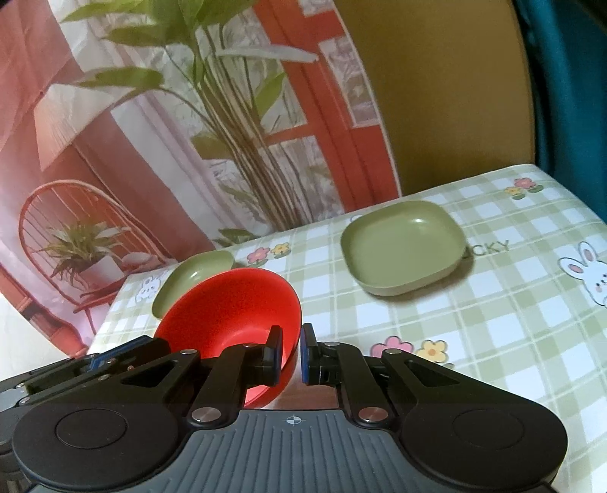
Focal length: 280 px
Query: Say the depth of the spot at pixel (121, 244).
Result: about 581 mm
Query: Measured from the camera, is the spot at pixel (353, 388) farther than the spot at pixel (421, 91)? True or false?
Result: false
Query: How far back from the lens is the spot at pixel (453, 236)?
Result: about 295 mm
Query: What's the depth to the spot at pixel (411, 60)?
Result: about 322 mm
Query: What's the range from the camera to the spot at pixel (321, 357)?
Result: about 99 mm
